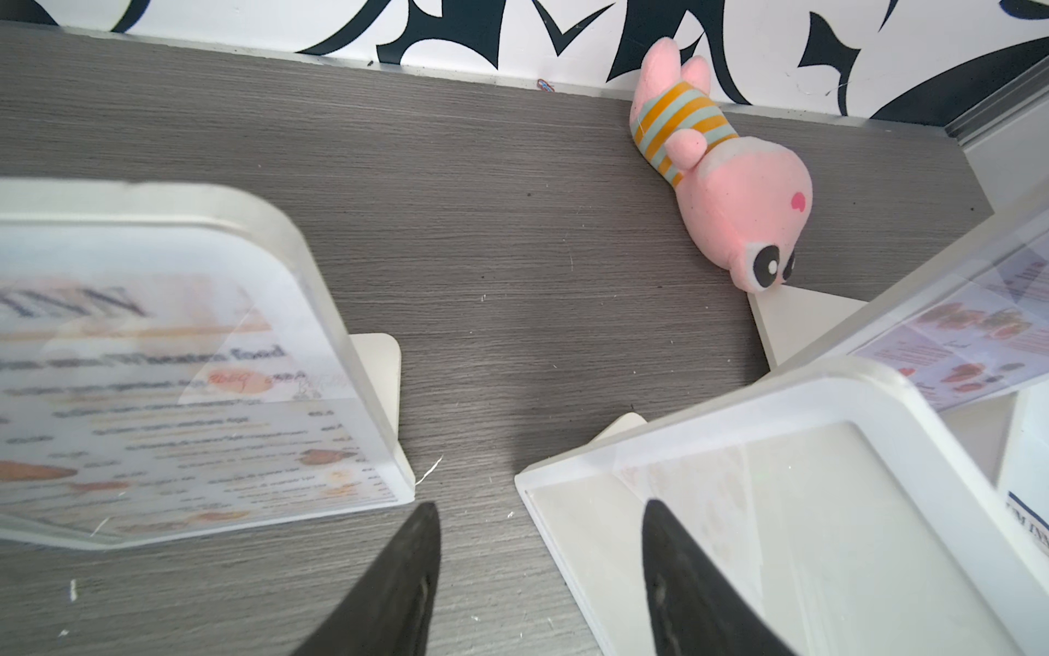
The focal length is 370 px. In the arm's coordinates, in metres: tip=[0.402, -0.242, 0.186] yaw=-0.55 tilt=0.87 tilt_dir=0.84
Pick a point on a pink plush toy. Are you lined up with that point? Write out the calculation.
Pink plush toy: pixel (731, 187)
Where the gripper would land if lowered vertically: (484, 493)
Gap right in the picture ≈ 0.170 m
Gap up in the picture ≈ 0.198 m
Picture right, in the arm's axes = (cos(yaw), sin(yaw)) = (cos(-0.55), sin(-0.55)) = (0.853, -0.523)
Picture up, in the arm's axes = (-sin(yaw), cos(yaw)) = (0.523, 0.853)
Move = gap right × picture right + gap up × picture up = 0.170 × (0.853, -0.523) + 0.198 × (0.523, 0.853) = (0.249, 0.080) m
Target = tip + move = (0.402, -0.242) + (0.249, 0.080) = (0.651, -0.162) m
Length of the move = √(0.249² + 0.080²) = 0.262 m
Lined up (within 0.02 m)? 0.262 ≥ 0.02, so no
